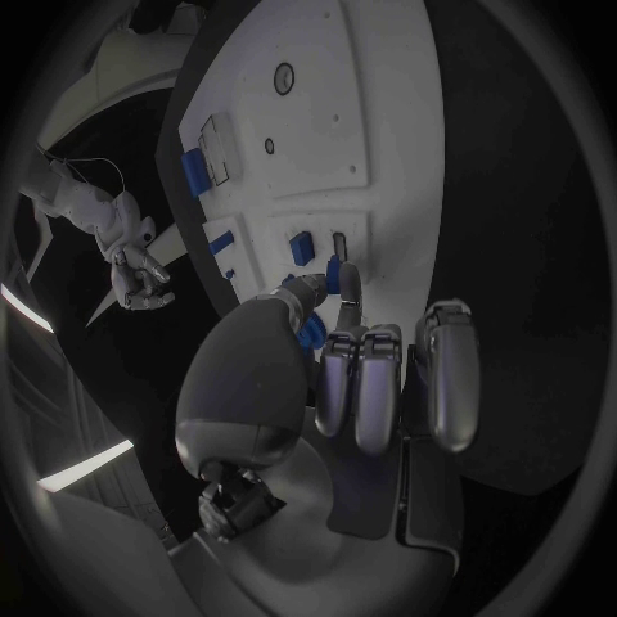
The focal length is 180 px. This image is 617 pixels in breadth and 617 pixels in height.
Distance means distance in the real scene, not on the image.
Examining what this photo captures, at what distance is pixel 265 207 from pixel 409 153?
157 millimetres

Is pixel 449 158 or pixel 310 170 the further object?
pixel 310 170

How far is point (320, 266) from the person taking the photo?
0.565 feet

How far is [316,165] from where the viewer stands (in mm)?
116

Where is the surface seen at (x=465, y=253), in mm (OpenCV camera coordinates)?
(107, -31, 90)

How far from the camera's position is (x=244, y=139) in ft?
0.489

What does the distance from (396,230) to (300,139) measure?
9.2 cm

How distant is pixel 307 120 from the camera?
99 mm

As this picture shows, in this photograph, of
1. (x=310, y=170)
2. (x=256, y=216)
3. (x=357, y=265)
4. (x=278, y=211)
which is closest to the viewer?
(x=310, y=170)

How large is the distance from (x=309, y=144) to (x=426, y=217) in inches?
3.70

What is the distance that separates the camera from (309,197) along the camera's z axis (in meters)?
0.145

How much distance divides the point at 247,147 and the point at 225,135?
33 millimetres

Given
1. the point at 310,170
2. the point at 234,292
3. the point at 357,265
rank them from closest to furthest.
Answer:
the point at 310,170
the point at 357,265
the point at 234,292

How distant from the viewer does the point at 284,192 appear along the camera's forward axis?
14.8cm

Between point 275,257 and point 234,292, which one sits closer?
point 275,257

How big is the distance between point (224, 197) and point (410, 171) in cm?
25.2

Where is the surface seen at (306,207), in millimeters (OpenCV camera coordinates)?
(-5, -77, 153)

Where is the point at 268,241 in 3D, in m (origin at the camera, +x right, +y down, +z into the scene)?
(-0.057, -0.073, 0.218)

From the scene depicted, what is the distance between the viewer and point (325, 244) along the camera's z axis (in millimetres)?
153

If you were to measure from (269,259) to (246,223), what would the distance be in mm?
54

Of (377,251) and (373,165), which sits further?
(377,251)

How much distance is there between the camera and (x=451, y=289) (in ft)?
0.360

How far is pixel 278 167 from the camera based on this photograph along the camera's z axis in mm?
137
